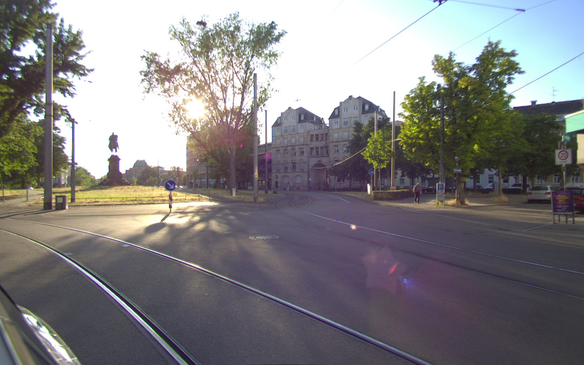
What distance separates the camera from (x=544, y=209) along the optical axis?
1768cm

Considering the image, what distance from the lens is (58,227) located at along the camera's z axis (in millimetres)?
10485

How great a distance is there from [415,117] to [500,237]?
20806 millimetres

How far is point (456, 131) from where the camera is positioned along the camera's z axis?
2208cm

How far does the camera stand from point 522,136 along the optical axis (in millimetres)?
27458

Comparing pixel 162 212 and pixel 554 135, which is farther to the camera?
pixel 554 135

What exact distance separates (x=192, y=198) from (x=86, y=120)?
11.9 metres

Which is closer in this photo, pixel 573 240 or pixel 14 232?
pixel 573 240

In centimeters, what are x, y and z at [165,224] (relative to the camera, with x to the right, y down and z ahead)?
(-448, 152, 1111)

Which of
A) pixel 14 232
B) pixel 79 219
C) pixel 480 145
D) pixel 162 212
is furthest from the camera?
pixel 480 145

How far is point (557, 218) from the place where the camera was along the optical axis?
12726 millimetres

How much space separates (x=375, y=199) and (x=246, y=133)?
75.1ft

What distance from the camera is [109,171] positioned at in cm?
5923

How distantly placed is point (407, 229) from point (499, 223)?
15.5ft

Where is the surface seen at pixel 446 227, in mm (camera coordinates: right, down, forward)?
(5405, 1498, 10300)

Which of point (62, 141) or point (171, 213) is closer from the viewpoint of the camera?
point (171, 213)

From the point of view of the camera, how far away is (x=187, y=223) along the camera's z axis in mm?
10892

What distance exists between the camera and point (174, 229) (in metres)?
9.58

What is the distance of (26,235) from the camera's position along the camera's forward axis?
8787 millimetres

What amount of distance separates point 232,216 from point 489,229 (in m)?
9.73

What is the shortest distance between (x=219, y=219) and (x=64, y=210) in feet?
37.2

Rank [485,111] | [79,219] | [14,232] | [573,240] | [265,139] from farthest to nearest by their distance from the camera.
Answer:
[265,139]
[485,111]
[79,219]
[14,232]
[573,240]

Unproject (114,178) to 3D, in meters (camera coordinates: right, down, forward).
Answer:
(-33.79, -0.59, 59.41)
